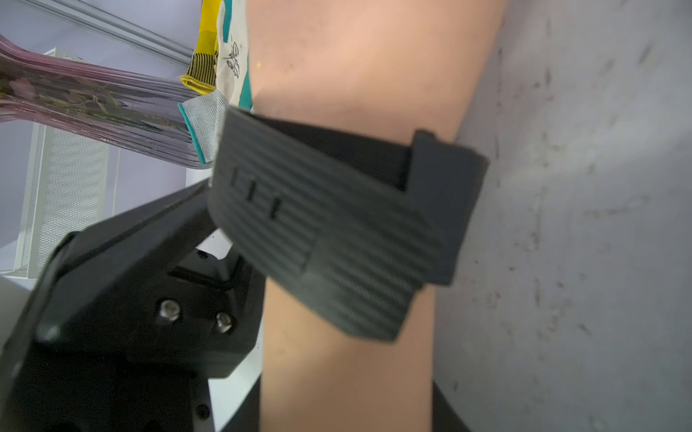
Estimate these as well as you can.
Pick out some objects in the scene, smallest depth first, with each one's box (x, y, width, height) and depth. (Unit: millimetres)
- white and teal packet: [178, 0, 75, 165], 273 mm
- pink transparent plastic package: [0, 36, 202, 132], 283 mm

